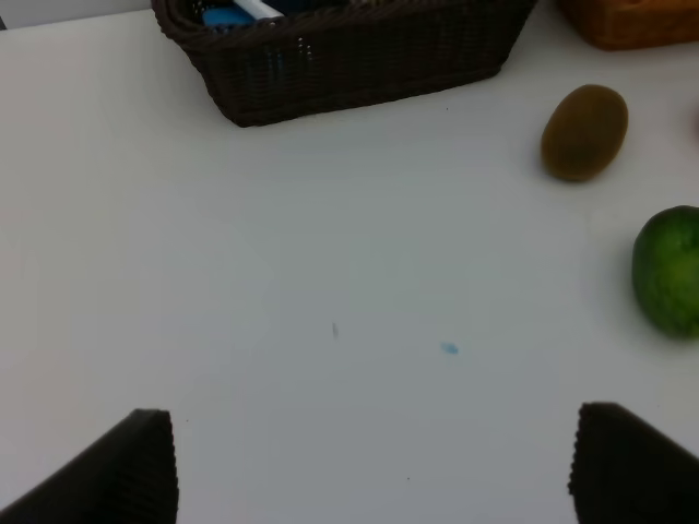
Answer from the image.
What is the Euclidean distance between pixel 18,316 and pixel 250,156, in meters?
The distance is about 0.195 m.
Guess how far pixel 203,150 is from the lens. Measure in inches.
Approximately 20.0 in.
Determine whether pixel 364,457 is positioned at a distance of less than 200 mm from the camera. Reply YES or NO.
NO
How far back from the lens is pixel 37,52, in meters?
It's about 0.576 m away.
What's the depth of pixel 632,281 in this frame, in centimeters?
I'd say 41.4 cm.
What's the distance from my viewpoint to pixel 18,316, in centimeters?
Roughly 41.4 cm.
